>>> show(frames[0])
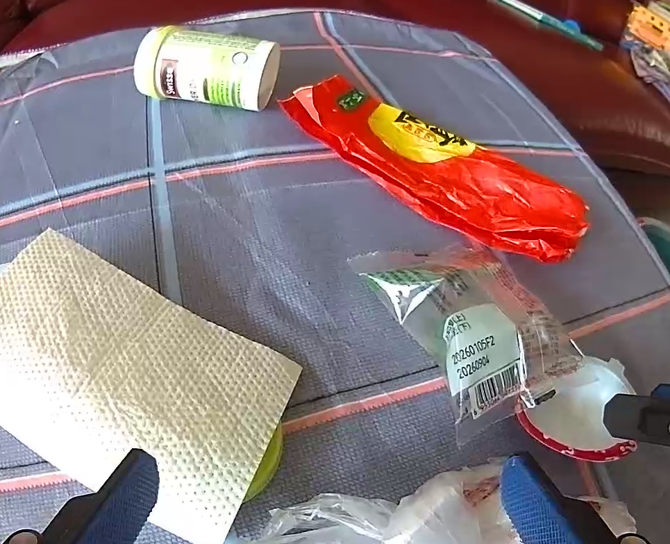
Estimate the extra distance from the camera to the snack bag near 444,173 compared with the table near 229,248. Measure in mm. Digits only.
52
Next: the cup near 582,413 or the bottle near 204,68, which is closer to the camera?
cup
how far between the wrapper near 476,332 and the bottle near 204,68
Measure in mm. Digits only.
222
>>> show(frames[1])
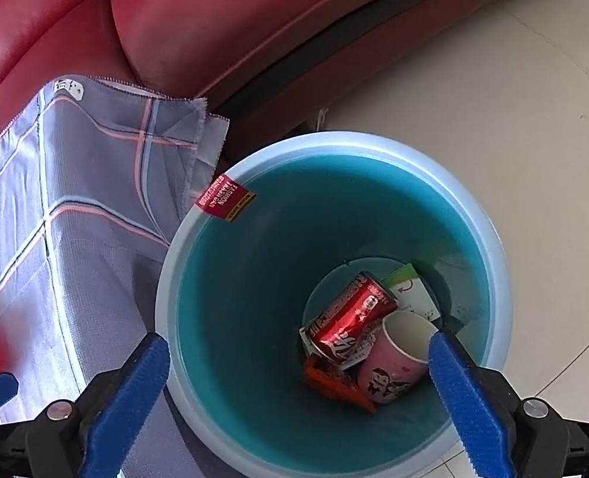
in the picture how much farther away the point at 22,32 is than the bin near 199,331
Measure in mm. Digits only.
329
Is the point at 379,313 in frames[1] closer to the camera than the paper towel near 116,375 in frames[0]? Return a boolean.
false
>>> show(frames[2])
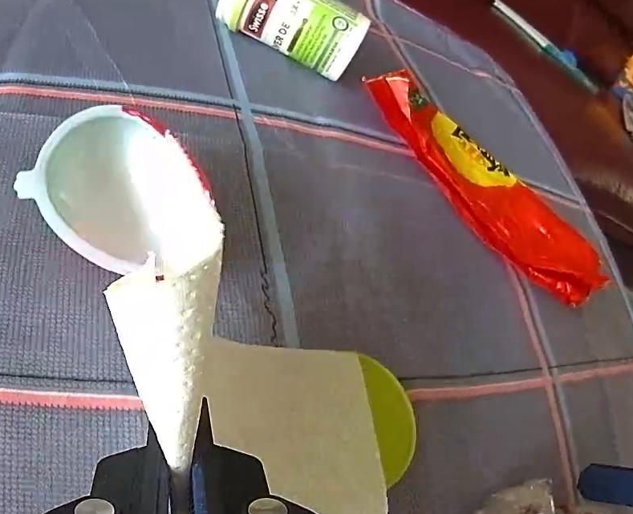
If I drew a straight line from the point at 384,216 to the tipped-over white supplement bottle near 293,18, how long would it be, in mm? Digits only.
132
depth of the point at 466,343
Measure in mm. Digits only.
238
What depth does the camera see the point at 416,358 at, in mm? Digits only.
216
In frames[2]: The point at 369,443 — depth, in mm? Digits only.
161
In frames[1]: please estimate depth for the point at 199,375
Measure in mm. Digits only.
246
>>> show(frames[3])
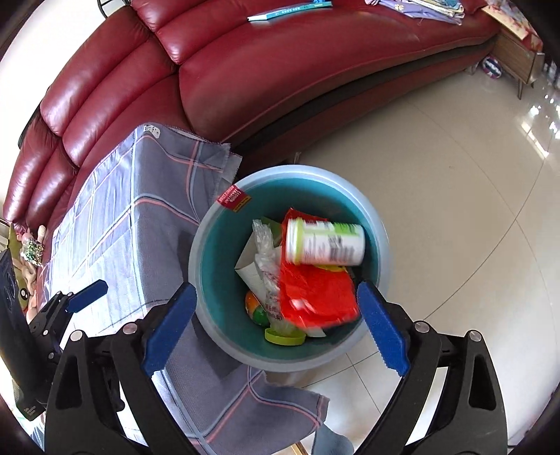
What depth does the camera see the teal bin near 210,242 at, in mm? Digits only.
277
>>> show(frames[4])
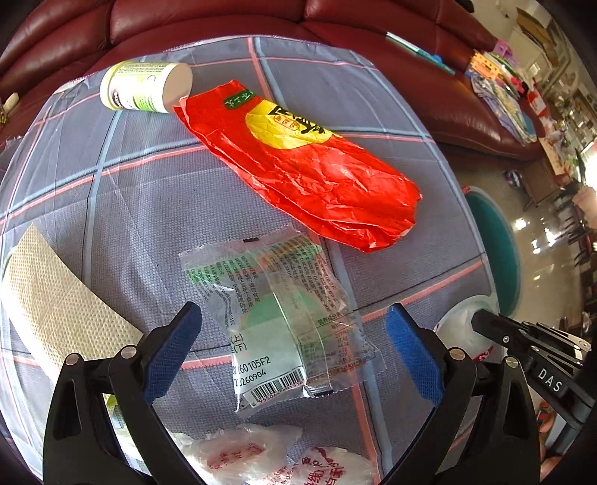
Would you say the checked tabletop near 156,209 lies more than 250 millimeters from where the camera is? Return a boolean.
false
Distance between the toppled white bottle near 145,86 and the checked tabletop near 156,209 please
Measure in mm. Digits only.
114
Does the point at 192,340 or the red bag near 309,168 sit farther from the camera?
red bag near 309,168
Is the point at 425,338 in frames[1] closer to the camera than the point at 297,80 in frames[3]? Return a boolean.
true
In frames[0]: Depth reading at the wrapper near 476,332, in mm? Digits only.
156
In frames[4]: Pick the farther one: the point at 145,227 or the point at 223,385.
point at 145,227
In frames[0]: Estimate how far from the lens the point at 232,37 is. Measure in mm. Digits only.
248
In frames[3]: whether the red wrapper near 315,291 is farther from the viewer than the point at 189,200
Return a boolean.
false
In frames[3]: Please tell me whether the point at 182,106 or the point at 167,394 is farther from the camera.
point at 182,106
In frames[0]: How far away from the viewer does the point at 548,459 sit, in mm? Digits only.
165
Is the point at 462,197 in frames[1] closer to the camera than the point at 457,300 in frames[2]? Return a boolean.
true
